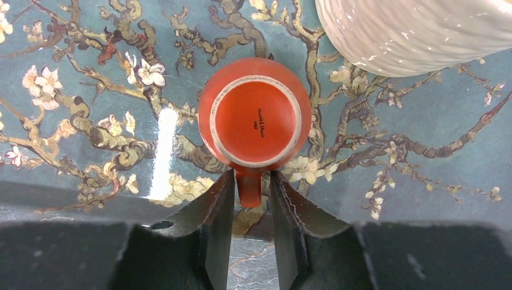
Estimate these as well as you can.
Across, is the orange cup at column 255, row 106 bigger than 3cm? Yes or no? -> Yes
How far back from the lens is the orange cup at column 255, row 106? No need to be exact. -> 11cm
